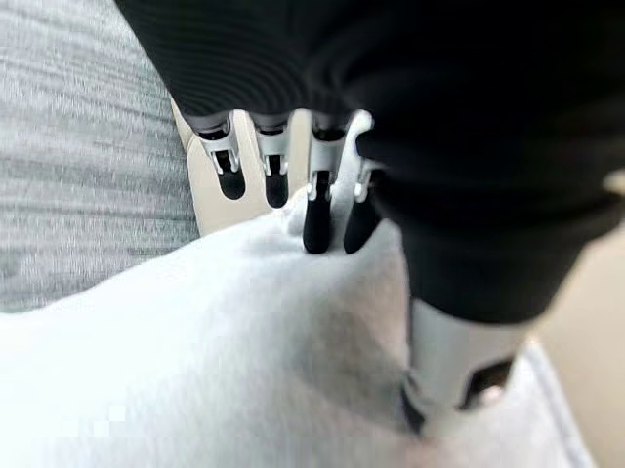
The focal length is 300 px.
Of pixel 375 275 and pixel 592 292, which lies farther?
pixel 592 292

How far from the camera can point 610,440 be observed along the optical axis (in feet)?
0.518

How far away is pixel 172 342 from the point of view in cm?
12.0

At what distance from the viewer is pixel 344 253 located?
12.8 centimetres

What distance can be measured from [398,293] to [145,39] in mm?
100

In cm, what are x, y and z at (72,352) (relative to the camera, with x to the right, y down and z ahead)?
(-11.1, 4.5, 13.8)

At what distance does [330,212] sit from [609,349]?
18.3 cm

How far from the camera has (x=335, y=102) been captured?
0.074m

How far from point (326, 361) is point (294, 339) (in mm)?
13

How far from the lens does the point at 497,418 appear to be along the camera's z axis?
10.4 centimetres

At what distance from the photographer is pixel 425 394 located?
3.42 inches

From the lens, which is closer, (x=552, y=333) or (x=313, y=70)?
(x=313, y=70)

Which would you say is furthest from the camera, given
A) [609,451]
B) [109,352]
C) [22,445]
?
[609,451]

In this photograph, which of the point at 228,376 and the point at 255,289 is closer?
the point at 228,376

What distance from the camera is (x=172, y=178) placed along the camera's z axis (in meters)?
0.522

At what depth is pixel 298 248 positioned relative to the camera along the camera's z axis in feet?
0.471

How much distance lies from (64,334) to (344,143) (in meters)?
0.164

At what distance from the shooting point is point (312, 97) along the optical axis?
0.076 meters

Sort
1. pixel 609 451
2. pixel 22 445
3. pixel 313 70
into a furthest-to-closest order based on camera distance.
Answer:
pixel 609 451 > pixel 22 445 > pixel 313 70

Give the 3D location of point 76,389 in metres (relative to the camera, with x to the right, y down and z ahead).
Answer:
(-0.092, 0.052, 0.115)

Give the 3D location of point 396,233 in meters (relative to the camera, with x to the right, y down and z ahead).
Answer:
(0.028, -0.007, 0.113)

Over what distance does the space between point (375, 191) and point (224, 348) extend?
0.080m

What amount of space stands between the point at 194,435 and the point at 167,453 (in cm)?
1.0
